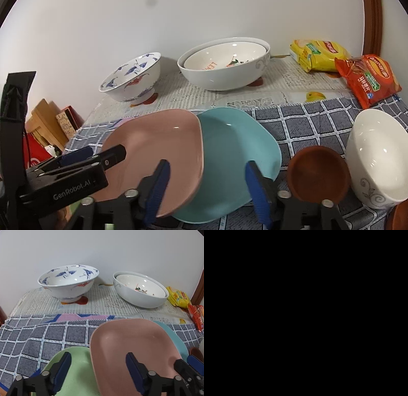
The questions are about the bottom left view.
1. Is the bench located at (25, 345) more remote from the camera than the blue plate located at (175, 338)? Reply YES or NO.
NO.
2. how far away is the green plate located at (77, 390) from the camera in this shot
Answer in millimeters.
Approx. 111mm.
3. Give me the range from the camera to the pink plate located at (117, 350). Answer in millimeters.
Approx. 140mm.
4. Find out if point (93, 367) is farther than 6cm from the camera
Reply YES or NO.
YES.
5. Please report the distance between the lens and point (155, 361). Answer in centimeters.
Approx. 12.7cm.
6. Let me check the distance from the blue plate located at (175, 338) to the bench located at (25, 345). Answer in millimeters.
Approx. 331mm.
